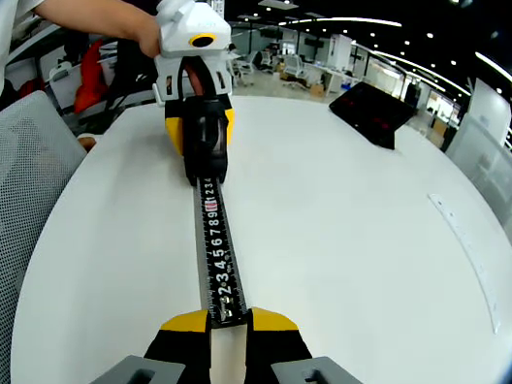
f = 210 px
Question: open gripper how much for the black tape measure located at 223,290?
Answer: Approximately 0.024 m

